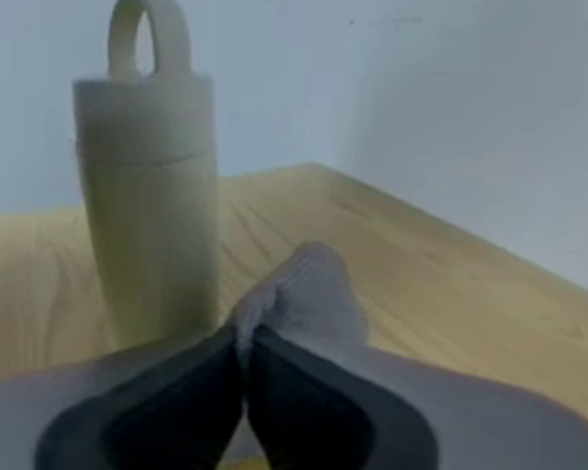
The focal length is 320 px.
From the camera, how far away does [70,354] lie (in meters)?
0.189

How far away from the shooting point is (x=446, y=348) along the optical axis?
238mm

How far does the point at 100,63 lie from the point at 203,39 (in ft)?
1.017

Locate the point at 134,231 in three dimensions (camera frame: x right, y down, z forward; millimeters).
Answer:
(-61, 0, 117)

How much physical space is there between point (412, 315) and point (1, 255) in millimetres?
387

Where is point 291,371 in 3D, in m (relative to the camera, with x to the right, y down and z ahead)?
(0.000, 0.038, 0.089)

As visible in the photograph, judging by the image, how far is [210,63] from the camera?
0.805 metres

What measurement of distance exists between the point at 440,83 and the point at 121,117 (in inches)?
15.27

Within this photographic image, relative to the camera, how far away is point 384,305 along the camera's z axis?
27.5 cm

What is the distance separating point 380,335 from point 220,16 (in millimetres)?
820

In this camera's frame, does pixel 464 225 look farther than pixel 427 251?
Yes

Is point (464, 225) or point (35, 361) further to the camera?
point (464, 225)

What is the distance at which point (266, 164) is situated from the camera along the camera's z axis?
28.22 inches

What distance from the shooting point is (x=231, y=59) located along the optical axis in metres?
0.713

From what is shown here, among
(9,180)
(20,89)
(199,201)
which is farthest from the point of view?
(9,180)

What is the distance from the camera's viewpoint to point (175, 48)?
0.291 ft

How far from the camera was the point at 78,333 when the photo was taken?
0.678 ft

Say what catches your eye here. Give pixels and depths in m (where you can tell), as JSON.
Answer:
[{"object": "container", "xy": [151, 175], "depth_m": 0.107}, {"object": "grey cloth", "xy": [309, 287]}]
